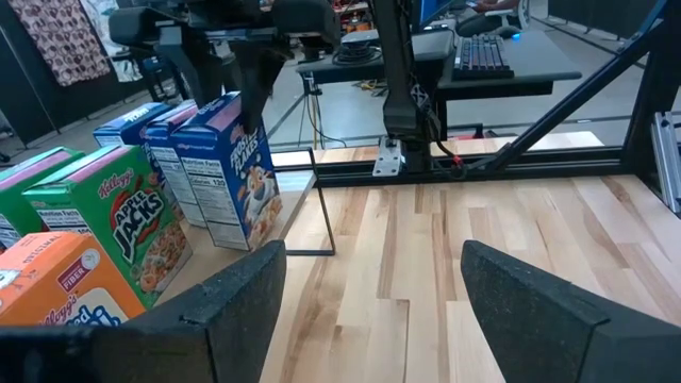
- the point at (348, 93) or the point at (592, 81) nearer camera: the point at (592, 81)
- closest between the point at (554, 49) and the point at (604, 238): the point at (604, 238)
- depth to the point at (378, 333): 40.2 cm
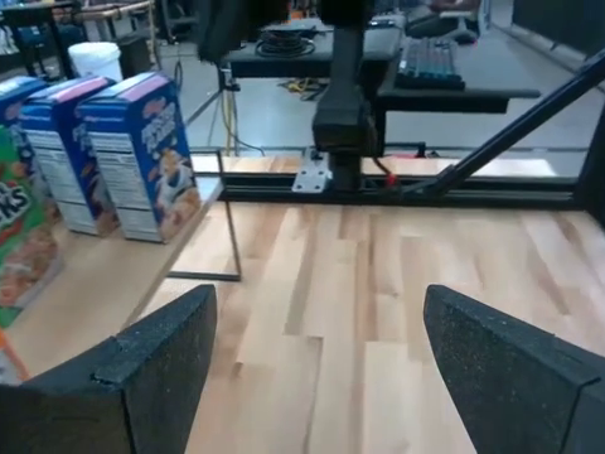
- the point at (414, 56) or the point at (47, 225) nearer camera: the point at (47, 225)
- closest between the point at (456, 300) and the point at (421, 399): the point at (456, 300)
- depth to the point at (148, 73): 32.9 cm
